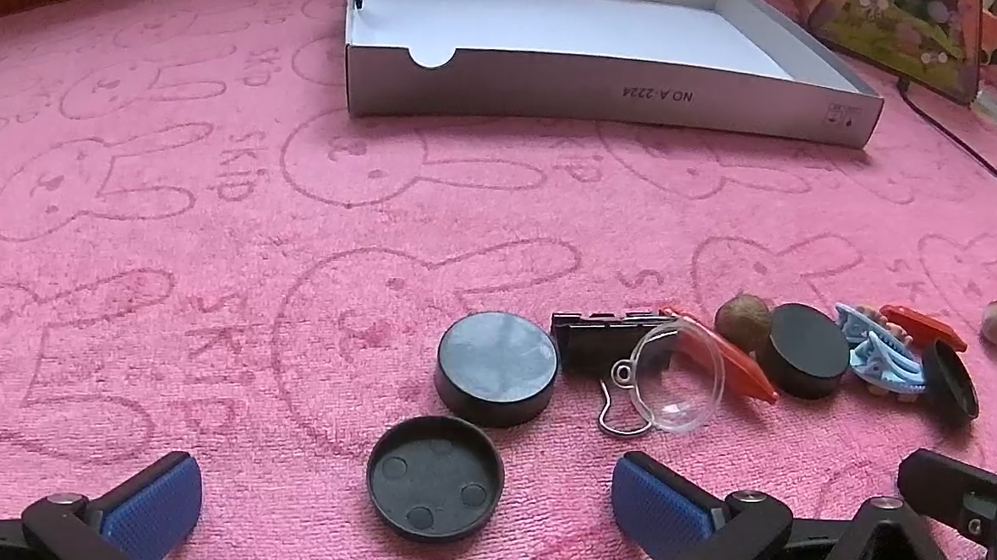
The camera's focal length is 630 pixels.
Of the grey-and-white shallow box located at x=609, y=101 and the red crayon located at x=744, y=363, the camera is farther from the grey-and-white shallow box.
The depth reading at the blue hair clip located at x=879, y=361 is 6.6 inches.
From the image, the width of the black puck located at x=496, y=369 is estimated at 1.3 inches.
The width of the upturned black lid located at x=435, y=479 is 1.3 inches.
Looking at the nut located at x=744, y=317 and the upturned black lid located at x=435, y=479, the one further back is the nut.
